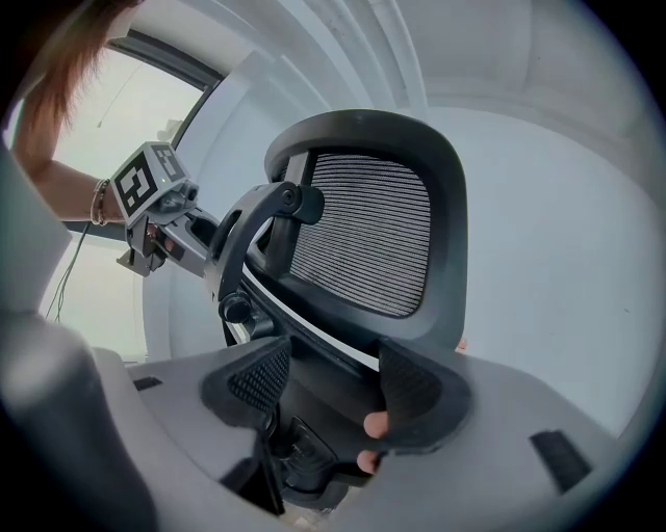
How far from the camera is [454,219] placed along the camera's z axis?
0.10 metres

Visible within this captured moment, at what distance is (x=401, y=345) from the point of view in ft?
0.24

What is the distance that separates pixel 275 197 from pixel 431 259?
0.397 ft

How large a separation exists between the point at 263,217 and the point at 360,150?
0.294ft

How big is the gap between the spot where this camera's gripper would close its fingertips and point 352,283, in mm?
44

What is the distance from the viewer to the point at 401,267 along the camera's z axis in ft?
0.35

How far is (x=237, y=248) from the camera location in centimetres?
10.0

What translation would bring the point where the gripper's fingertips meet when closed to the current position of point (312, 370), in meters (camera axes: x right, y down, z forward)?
(-0.006, 0.014, -0.020)

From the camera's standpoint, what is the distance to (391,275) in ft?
0.35

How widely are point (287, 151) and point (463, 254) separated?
0.563ft

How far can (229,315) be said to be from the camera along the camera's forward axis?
96mm

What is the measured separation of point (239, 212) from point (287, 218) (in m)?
0.04

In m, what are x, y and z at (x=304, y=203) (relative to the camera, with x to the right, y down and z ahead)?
(-0.023, -0.047, 0.116)

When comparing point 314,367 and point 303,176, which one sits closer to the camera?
point 314,367

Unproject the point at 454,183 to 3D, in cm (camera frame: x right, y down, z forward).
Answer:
(9.1, -6.1, 9.4)

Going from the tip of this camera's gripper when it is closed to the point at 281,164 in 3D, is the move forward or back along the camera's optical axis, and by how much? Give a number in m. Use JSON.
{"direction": "forward", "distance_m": 0.028}

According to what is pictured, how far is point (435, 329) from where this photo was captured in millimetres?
96

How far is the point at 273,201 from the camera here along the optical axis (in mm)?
107

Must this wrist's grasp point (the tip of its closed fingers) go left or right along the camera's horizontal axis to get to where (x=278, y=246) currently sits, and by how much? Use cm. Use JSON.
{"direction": "left", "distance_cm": 3.7}

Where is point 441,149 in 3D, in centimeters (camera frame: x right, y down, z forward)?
(7.9, -8.5, 8.7)

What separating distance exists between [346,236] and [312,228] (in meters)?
0.03

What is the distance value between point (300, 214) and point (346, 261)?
50mm

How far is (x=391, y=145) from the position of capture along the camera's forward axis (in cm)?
9.6
